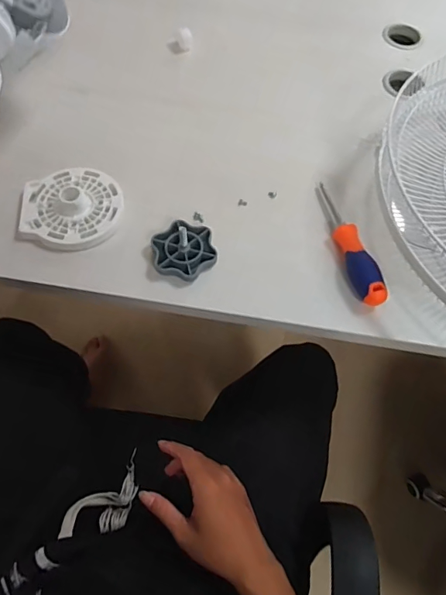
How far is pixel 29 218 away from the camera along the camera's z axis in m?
0.533

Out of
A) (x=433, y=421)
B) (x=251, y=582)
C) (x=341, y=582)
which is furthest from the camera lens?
(x=433, y=421)

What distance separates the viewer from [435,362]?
1.218 metres

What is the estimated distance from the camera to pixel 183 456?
0.466m

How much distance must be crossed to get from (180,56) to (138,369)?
0.835 meters

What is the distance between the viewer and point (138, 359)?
1270mm

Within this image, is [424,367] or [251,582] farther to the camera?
[424,367]

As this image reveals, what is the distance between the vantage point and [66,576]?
1.506 feet

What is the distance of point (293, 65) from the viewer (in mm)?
719

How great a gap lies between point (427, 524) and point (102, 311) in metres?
1.021

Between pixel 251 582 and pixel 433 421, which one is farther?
pixel 433 421

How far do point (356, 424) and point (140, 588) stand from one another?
93.5cm

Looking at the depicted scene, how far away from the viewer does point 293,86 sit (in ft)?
2.259

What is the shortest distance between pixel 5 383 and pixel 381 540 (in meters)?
0.984

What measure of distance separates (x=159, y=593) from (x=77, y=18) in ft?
2.600

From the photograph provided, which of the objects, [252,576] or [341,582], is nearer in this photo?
[252,576]

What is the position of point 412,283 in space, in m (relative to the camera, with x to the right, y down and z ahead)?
(0.225, -0.017, 0.522)

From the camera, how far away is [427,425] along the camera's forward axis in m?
1.197

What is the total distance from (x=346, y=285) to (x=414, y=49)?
1.617ft

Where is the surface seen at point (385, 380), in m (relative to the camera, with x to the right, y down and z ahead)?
(0.462, 0.235, 1.253)

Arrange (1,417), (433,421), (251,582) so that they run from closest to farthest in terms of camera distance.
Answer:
(251,582), (1,417), (433,421)

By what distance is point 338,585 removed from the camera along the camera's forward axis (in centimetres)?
46.5

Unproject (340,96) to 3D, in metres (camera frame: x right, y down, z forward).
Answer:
(0.181, -0.309, 0.676)
